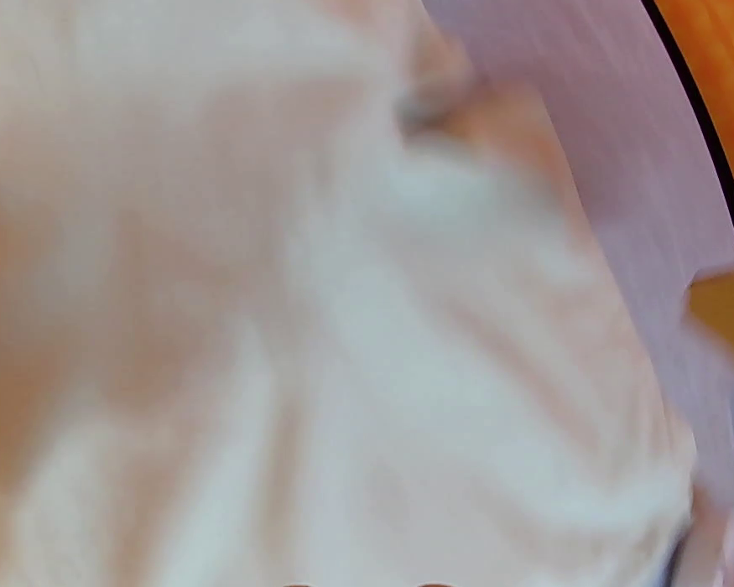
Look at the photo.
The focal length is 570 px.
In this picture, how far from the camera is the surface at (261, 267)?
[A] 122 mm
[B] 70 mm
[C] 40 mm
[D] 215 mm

[D]

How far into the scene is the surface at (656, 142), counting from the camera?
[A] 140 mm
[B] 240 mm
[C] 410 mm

[C]

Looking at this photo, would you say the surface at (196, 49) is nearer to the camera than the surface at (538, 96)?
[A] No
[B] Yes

[B]

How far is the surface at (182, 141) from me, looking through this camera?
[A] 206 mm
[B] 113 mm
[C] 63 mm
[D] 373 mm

[A]

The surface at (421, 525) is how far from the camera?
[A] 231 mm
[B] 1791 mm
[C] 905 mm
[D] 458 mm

[A]

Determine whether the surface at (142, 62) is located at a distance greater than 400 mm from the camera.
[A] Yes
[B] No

[B]

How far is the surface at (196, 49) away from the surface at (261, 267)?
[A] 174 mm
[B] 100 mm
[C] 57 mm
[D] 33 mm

[B]

